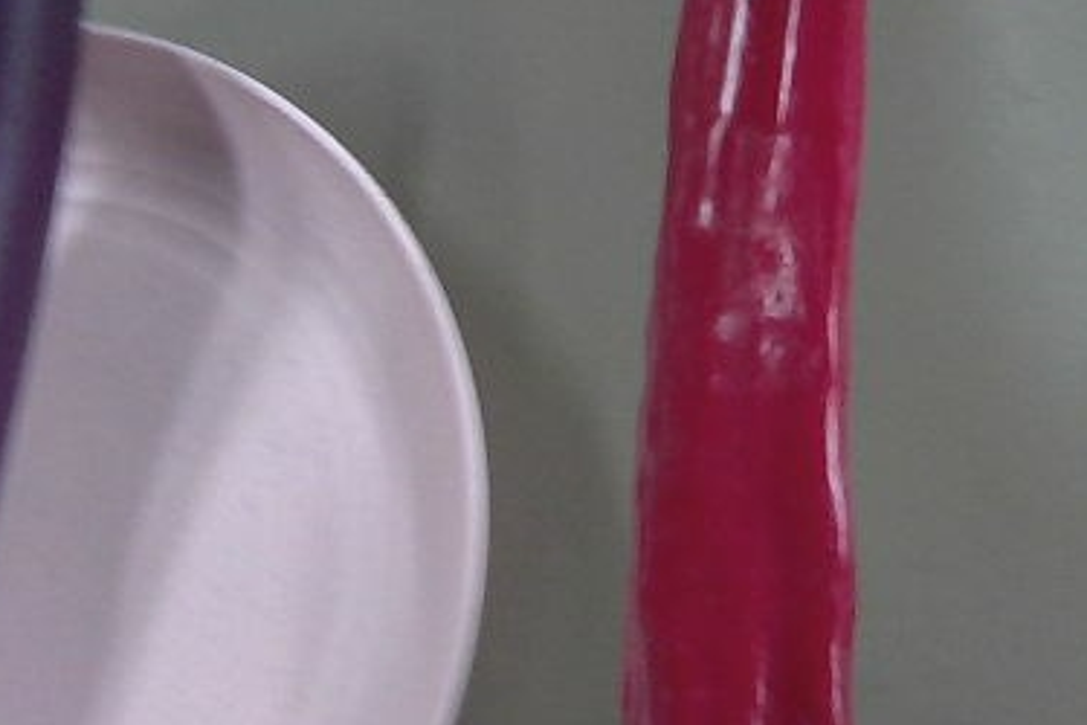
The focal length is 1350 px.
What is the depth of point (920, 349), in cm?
28.9
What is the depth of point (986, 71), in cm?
31.4
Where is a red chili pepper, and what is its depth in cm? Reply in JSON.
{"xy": [746, 587], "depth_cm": 15.2}
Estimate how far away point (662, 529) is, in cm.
15.9
